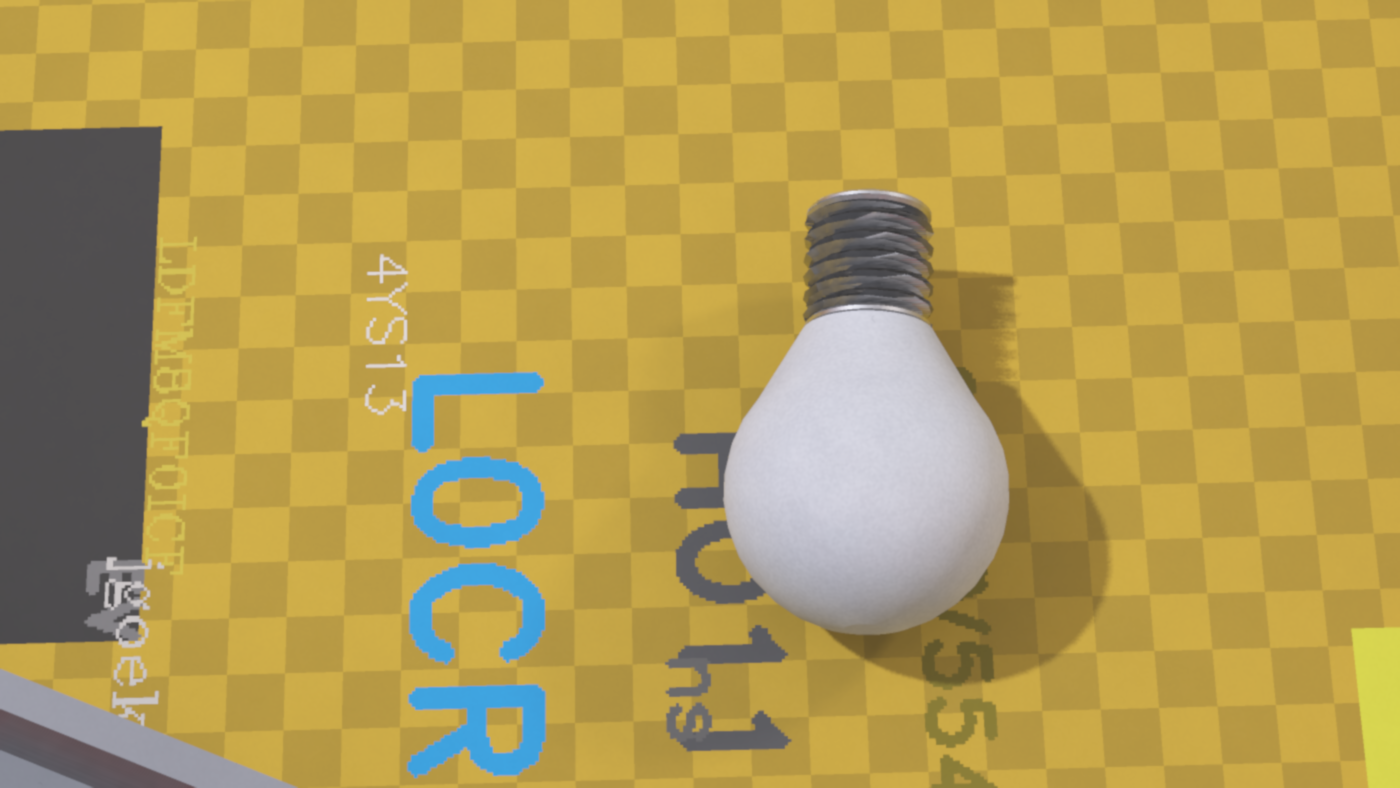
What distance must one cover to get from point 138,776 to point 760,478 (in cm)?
12.4

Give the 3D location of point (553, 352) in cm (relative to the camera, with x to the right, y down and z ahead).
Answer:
(-3.0, -0.9, 54.9)

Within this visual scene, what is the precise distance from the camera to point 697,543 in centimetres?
53.5

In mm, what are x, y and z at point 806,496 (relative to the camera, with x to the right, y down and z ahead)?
(20, 19, 485)

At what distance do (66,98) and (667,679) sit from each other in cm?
18.2

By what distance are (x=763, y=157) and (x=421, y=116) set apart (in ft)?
0.242

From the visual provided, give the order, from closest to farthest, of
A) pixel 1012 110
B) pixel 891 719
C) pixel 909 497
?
pixel 909 497 < pixel 891 719 < pixel 1012 110

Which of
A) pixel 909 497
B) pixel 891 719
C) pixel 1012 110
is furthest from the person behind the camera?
pixel 1012 110

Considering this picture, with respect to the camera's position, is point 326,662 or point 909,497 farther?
point 326,662

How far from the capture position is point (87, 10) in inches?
22.68

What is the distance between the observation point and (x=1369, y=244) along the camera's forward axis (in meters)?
0.555

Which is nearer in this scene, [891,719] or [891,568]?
[891,568]

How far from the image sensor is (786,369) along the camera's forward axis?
506 millimetres

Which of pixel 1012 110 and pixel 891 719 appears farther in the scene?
pixel 1012 110

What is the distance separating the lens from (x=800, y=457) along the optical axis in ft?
1.598

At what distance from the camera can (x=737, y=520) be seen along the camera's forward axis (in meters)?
0.500

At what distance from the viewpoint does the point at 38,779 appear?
1.698 feet

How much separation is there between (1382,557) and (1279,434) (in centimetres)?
3.2

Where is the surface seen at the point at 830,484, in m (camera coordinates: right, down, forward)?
(0.024, 0.017, 0.484)

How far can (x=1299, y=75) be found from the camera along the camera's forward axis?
0.568m

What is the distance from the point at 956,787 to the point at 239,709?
14.2 cm

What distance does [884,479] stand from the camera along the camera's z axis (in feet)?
1.584
